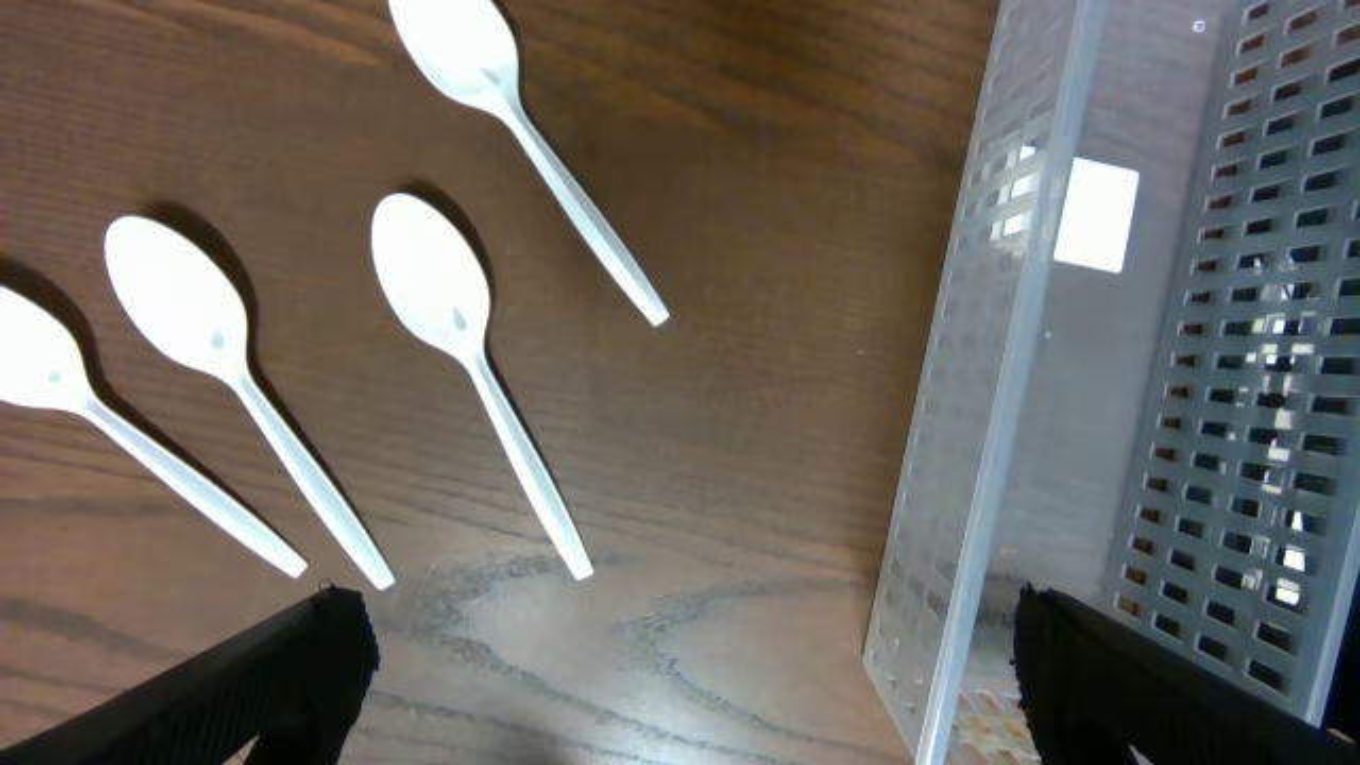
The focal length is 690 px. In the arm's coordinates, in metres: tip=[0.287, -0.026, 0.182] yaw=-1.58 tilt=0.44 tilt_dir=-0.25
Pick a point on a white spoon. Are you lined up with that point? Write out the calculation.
White spoon: at (460, 66)
Where the gripper would land: (631, 449)
Error right in the picture ~ -0.066 m
Error up in the picture ~ 0.150 m
Picture right, in the arm's axes = (cos(yaw), sin(yaw)) = (cos(-1.58), sin(-1.58)) = (-0.009, -1.000)
Picture up, in the arm's axes = (-sin(yaw), cos(yaw)) = (1.000, -0.009)
Move = error right * picture right + error up * picture up = -0.066 * (-0.009, -1.000) + 0.150 * (1.000, -0.009) = (0.151, 0.065) m
Goal = tip + move = (0.287, -0.026) + (0.151, 0.065) = (0.438, 0.039) m
Distance to move = sqrt(0.151**2 + 0.065**2) = 0.164 m
Lined up (within 0.02 m)? 0.164 >= 0.02, so no
